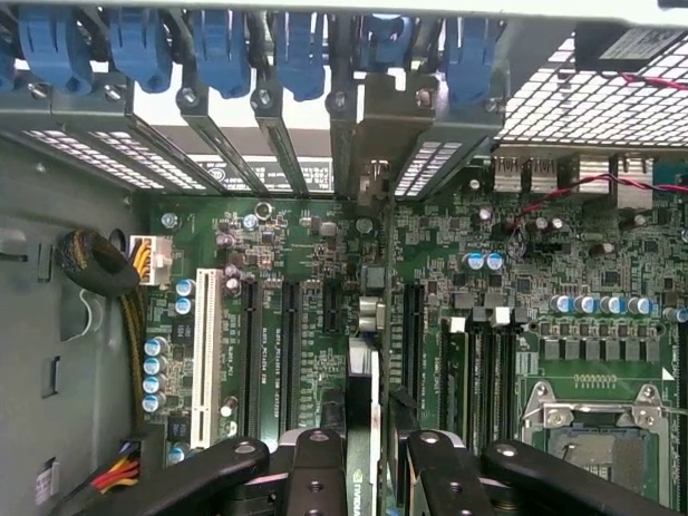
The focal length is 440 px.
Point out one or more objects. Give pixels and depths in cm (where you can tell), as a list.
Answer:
- green motherboard [315,272]: 22.5 cm
- dark gpu [360,438]

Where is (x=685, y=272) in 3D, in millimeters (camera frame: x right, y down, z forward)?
(179, 8, 226)

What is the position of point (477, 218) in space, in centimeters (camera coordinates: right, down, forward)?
(6.8, -2.0, 22.4)

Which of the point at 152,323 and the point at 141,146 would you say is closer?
the point at 141,146

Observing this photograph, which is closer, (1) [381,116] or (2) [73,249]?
(1) [381,116]

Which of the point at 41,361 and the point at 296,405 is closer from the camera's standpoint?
the point at 41,361

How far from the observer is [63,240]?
0.540 feet

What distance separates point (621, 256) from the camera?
22.6cm

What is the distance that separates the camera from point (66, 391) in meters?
0.171

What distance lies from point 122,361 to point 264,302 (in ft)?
0.243

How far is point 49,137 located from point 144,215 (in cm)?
9.0

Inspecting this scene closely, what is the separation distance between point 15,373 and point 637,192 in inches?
10.20

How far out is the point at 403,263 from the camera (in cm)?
22.5

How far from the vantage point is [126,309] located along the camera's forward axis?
0.686ft

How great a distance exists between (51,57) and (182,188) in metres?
0.109

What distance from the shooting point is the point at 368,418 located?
13.5 cm

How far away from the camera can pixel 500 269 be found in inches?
8.86

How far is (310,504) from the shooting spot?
0.249 feet
